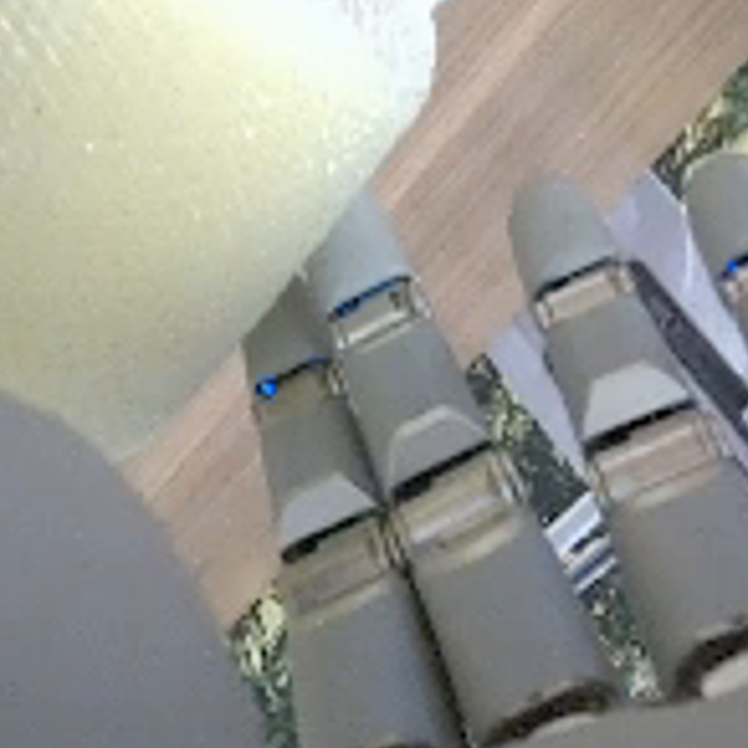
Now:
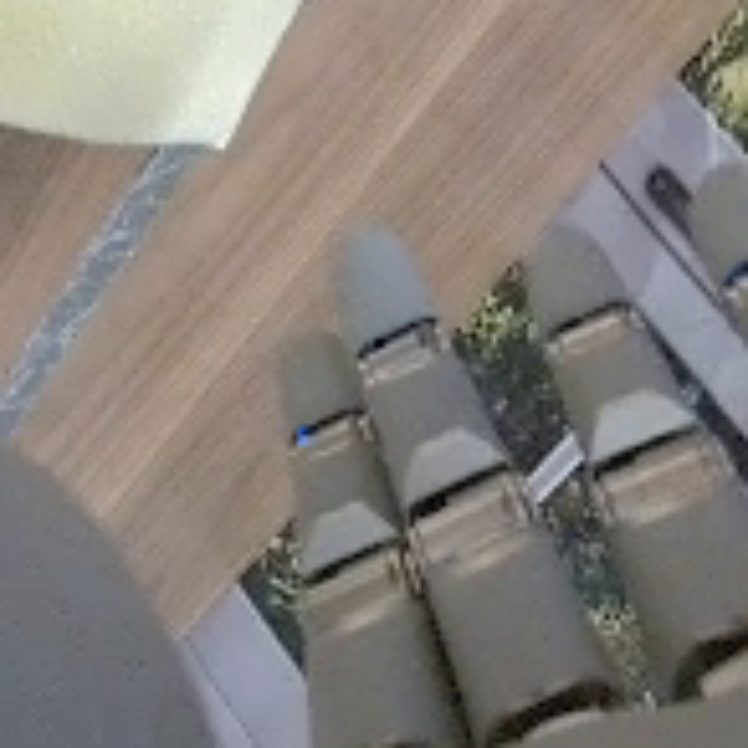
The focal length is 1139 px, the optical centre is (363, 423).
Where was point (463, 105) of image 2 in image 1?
[430, 205]
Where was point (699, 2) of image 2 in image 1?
[676, 94]
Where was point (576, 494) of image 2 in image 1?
hidden
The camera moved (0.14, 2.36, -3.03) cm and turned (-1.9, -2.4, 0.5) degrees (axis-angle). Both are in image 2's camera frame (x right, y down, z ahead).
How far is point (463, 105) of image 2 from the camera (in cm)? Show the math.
In image 1: (430, 205)
Lens distortion: small, but non-square pixels can throw off triangulation
Depth by eye ≈ 38.4 cm
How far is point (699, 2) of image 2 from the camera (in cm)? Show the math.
In image 1: (676, 94)
Lens distortion: small, but non-square pixels can throw off triangulation
Depth by eye ≈ 44.8 cm
